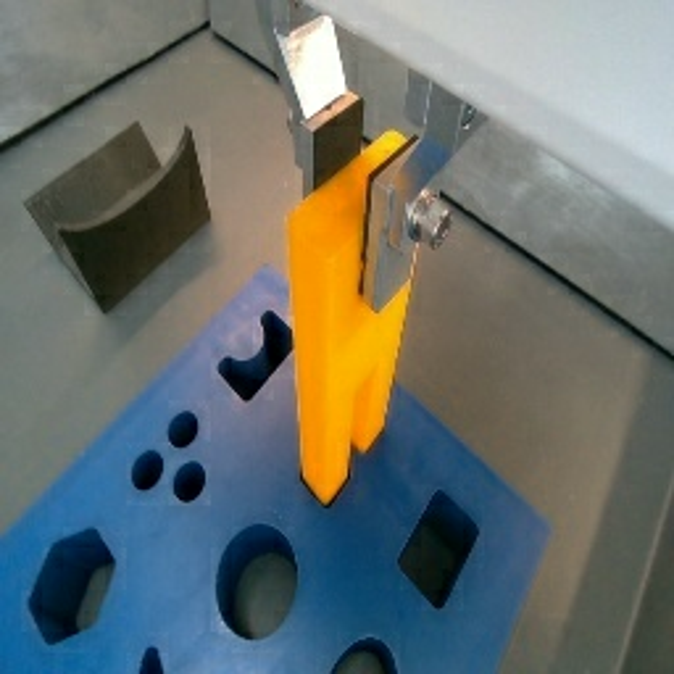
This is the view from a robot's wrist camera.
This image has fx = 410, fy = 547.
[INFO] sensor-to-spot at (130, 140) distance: 40.9cm.
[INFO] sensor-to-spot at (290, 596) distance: 25.5cm.
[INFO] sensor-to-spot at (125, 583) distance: 21.5cm.
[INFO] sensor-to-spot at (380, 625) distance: 20.8cm.
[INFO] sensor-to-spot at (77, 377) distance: 32.7cm.
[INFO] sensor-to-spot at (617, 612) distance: 25.5cm.
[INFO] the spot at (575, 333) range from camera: 34.5cm.
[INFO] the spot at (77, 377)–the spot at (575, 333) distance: 41.0cm.
